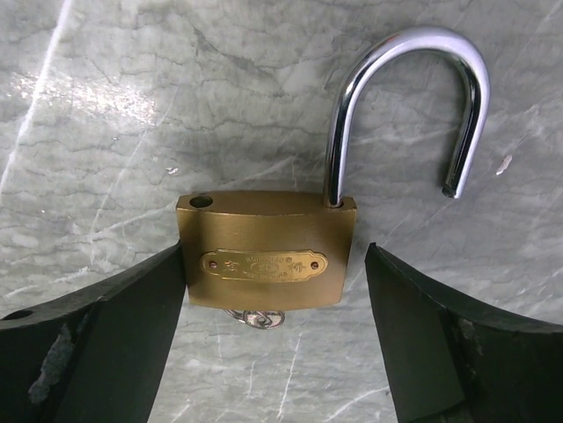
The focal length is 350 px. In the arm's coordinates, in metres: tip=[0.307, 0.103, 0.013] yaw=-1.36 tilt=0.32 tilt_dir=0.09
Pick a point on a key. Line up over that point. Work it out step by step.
Key: pixel (255, 317)
Where the gripper would land: (275, 252)
Error right in the picture ≈ -0.011 m
Error up in the picture ≈ -0.036 m
Picture right, in the arm's axes = (cos(yaw), sin(yaw)) = (cos(-1.36), sin(-1.36)) = (0.209, -0.978)
Picture up, in the arm's axes = (-sin(yaw), cos(yaw)) = (0.978, 0.209)
Move = error right × picture right + error up × picture up = -0.011 × (0.209, -0.978) + (-0.036) × (0.978, 0.209) = (-0.038, 0.003) m
New position = tip + move = (0.307, 0.103) + (-0.038, 0.003) = (0.269, 0.106) m
Distance to move = √((-0.038)² + 0.003²) = 0.038 m
Lined up to begin with (within 0.02 m)? 0.038 ≥ 0.02, so no
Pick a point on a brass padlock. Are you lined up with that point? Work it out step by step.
Brass padlock: pixel (264, 256)
Where the gripper would land: (275, 252)
Error right in the picture ≈ -0.004 m
Error up in the picture ≈ 0.010 m
Picture right, in the arm's axes = (cos(yaw), sin(yaw)) = (cos(-1.36), sin(-1.36)) = (0.209, -0.978)
Picture up, in the arm's axes = (-sin(yaw), cos(yaw)) = (0.978, 0.209)
Move = error right × picture right + error up × picture up = -0.004 × (0.209, -0.978) + 0.010 × (0.978, 0.209) = (0.009, 0.006) m
New position = tip + move = (0.307, 0.103) + (0.009, 0.006) = (0.316, 0.109) m
Distance to move = √(0.009² + 0.006²) = 0.011 m
Lined up (within 0.02 m)? 0.011 < 0.02, so yes
